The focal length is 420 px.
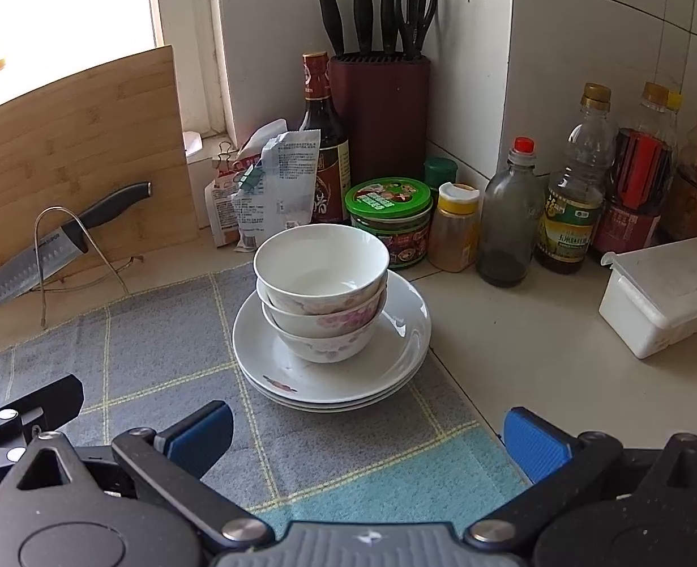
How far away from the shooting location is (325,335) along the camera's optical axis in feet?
1.062

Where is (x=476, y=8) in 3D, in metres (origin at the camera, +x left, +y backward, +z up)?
(-0.136, -0.378, 0.307)

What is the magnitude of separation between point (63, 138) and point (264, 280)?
36.9 cm

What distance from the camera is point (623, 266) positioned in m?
0.359

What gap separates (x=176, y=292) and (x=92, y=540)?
1.584ft

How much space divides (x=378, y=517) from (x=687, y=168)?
559 millimetres

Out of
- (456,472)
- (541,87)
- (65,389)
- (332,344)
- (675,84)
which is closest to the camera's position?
(65,389)

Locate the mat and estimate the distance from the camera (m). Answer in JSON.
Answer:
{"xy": [170, 352], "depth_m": 0.411}

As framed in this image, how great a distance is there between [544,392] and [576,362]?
0.055 meters

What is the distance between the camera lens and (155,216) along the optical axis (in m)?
0.475

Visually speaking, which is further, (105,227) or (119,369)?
(105,227)

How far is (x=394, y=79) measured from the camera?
0.474 meters

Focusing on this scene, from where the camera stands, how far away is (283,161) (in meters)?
0.492

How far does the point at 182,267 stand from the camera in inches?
21.05

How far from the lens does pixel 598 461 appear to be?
71 millimetres

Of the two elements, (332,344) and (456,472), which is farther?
(332,344)

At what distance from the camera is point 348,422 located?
13.20 inches

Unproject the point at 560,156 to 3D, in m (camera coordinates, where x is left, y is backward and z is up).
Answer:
(-0.249, -0.437, 0.153)
